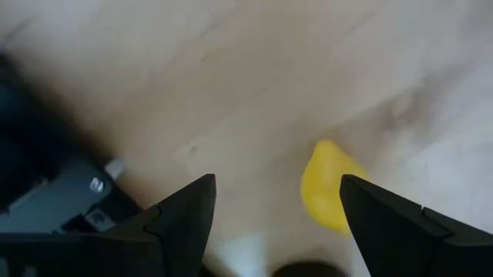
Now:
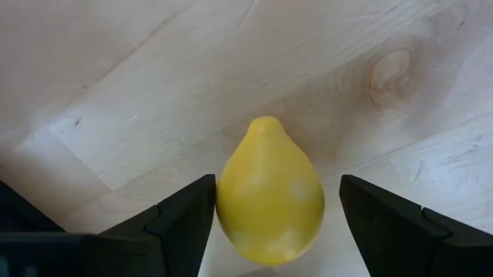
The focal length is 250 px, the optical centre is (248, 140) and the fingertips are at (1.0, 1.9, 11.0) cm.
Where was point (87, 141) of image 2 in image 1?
[198, 161]
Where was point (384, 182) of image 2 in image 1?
[402, 176]
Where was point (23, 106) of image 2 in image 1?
[156, 141]
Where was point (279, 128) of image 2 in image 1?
[334, 146]
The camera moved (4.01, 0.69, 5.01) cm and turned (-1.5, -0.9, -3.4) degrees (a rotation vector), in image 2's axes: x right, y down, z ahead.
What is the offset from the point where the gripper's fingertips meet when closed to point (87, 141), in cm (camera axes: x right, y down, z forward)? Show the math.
In image 1: (198, 161)
Lens distortion: small
With the camera's turn undone = (198, 161) rotated by (1.5, 0.9, 3.4) degrees = (201, 152)
Parallax in x = 201 − 87 = 114 px
Pixels from centre = 201 − 248 = -47 px
Depth = (focal length × move right − pixels from centre × move ahead) / parallax = (250 × 4.01 − (-47) × 5.01) / 114 = (1002.5 − (-235.47)) / 114 = 1237.97 / 114 = 10.9 cm
Right of the camera = (x − centre x) × depth / focal length = (87 − 248) × 10.9 / 250 = -7.0 cm
Down from the camera = (y − centre y) × depth / focal length = (141 − 140) × 10.9 / 250 = 0.0 cm
From the fingertips = (right, down, depth) − fingertips = (-7.0, 0.0, 10.9) − (1.0, 1.9, 11.0) = (-8.0, -1.9, -0.1) cm
Between the fingers? no
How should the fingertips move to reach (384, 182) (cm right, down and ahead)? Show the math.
In image 1: (402, 176)
Lens distortion: small
With the camera's turn undone = (402, 176) rotated by (1.5, 0.9, 3.4) degrees = (405, 179)
Parallax in x = 405 − 384 = 21 px
Pixels from centre = 405 − 248 = 157 px
Depth = (focal length × move right − pixels from centre × move ahead) / parallax = (250 × 4.01 − 157 × 5.01) / 21 = (1002.5 − 786.57) / 21 = 215.93 / 21 = 10.3 cm
Right of the camera = (x − centre x) × depth / focal length = (384 − 248) × 10.3 / 250 = 5.6 cm
Down from the camera = (y − centre y) × depth / focal length = (182 − 140) × 10.3 / 250 = 1.7 cm
From the fingertips = (right, down, depth) − fingertips = (5.6, 1.7, 10.3) − (1.0, 1.9, 11.0) = (4.6, -0.2, -0.7) cm
Between the fingers? maybe
